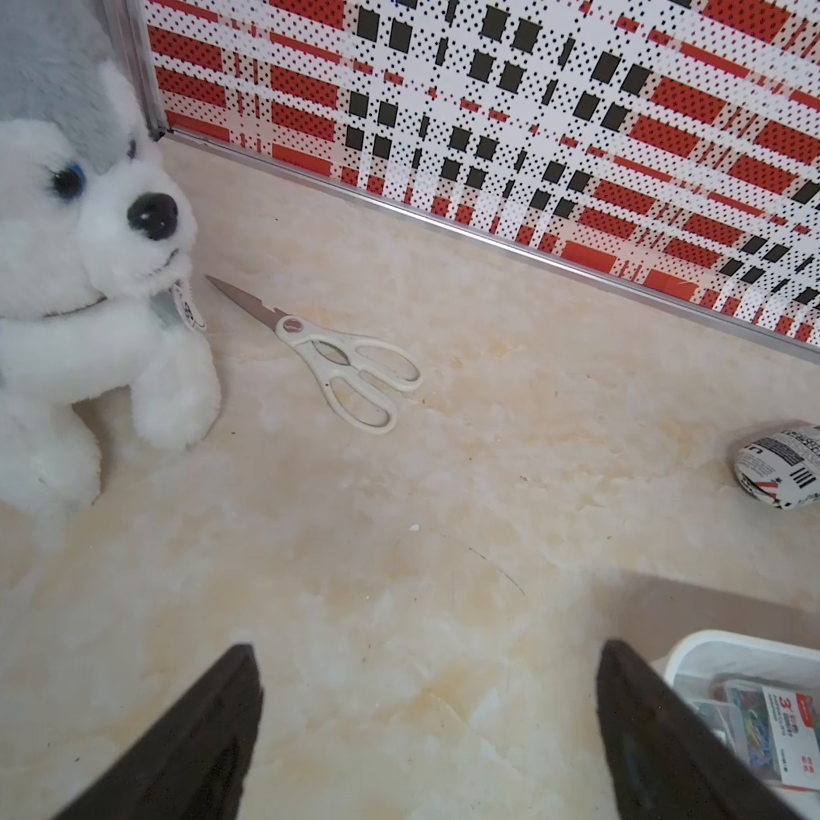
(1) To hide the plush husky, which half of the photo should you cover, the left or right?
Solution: Left
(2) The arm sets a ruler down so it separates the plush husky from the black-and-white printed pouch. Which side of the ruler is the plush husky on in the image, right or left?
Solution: Left
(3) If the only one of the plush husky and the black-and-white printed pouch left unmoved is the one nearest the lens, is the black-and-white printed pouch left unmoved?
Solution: No
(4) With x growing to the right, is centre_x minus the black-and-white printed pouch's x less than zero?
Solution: Yes
